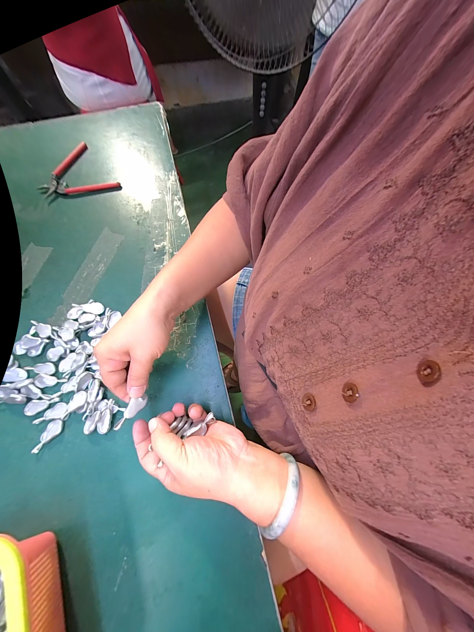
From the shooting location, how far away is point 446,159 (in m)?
0.109

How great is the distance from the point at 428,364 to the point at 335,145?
0.152 metres

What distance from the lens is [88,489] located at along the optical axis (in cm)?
24.9

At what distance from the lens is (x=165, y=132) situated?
1.494 ft

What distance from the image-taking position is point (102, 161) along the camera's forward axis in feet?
1.416

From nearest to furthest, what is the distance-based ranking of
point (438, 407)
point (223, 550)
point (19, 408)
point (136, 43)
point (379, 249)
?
point (438, 407)
point (379, 249)
point (223, 550)
point (19, 408)
point (136, 43)

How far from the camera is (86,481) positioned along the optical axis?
9.90 inches

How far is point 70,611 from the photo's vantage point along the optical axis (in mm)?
214

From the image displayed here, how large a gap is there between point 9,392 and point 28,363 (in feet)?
0.129

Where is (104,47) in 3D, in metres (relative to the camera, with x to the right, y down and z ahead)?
(-0.446, -0.903, 0.710)

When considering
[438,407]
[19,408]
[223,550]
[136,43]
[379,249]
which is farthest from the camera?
[136,43]

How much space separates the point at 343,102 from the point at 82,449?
0.418m

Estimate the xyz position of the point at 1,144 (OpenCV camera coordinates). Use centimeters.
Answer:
(-51.5, -37.5, 46.0)

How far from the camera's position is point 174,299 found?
9.42 inches

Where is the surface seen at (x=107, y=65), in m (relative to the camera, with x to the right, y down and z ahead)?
(-0.478, -0.923, 0.777)

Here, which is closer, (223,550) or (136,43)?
(223,550)

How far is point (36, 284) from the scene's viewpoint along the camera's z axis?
0.338m

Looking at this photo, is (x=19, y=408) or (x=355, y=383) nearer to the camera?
(x=355, y=383)

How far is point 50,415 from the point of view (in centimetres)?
27.2

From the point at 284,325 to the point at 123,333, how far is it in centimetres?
15.5

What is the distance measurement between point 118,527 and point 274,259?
0.337 metres

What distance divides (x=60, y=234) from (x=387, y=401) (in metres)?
0.511

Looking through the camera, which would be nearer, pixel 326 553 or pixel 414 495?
pixel 414 495
